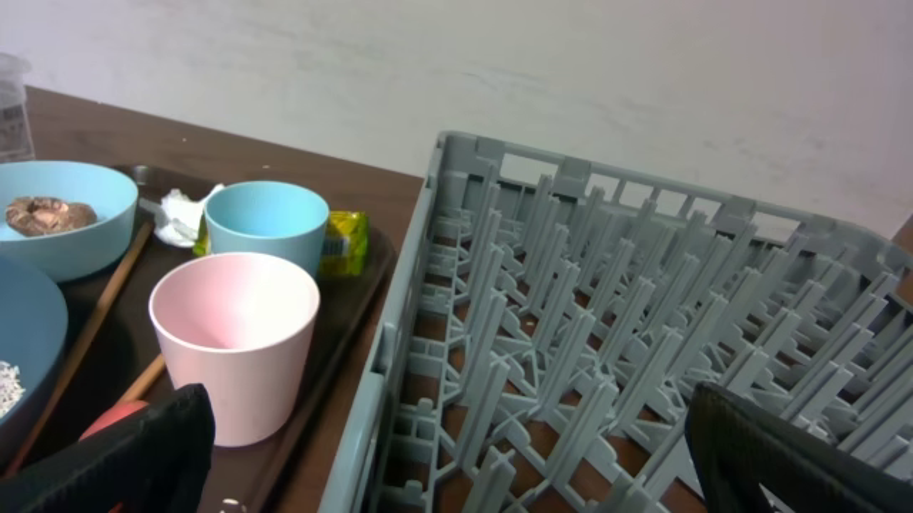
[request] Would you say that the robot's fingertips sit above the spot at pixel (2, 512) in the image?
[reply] Yes.
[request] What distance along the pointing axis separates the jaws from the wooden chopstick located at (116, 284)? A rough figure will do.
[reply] 21 cm.
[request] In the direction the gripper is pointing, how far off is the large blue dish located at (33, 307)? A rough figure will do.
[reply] 15 cm.
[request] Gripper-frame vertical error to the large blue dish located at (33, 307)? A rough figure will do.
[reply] 6 cm down.
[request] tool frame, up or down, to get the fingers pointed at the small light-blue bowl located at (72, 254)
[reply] Down.
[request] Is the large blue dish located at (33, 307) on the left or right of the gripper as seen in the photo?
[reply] Left.
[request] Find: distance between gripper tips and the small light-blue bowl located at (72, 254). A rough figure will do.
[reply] 34 cm.
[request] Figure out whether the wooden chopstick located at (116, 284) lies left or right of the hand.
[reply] Left.
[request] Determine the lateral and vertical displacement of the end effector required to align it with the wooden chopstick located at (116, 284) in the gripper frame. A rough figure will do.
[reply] 24 cm to the left and 8 cm down.
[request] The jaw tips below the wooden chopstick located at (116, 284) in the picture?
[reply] Yes.
